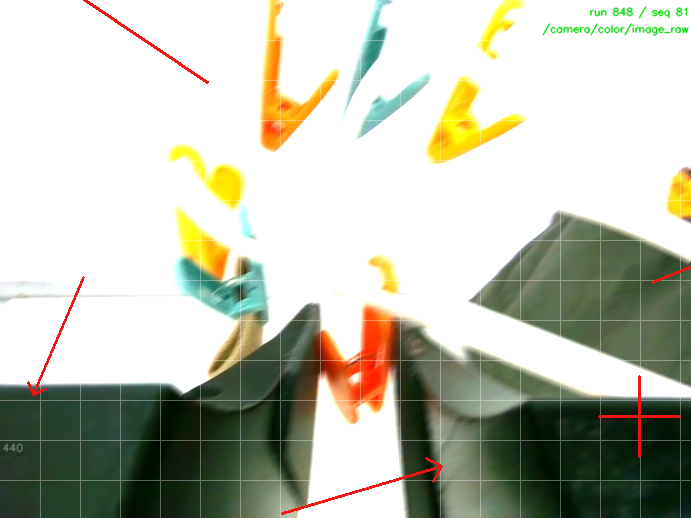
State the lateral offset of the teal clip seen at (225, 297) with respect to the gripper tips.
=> left by 1.8 inches
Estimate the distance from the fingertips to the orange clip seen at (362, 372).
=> 0.8 inches
